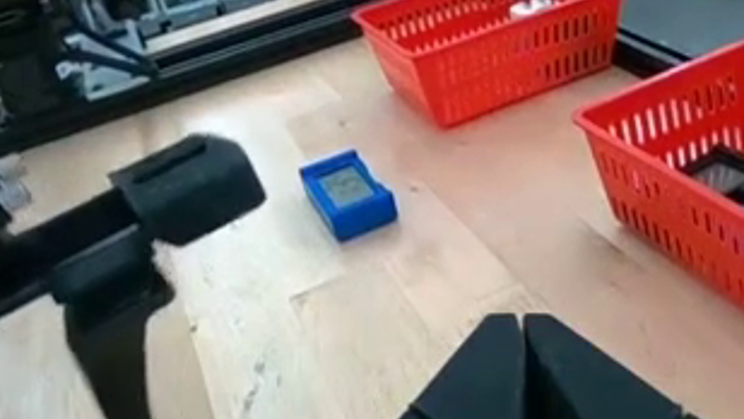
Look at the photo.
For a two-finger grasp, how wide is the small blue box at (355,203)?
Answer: 3.5 centimetres
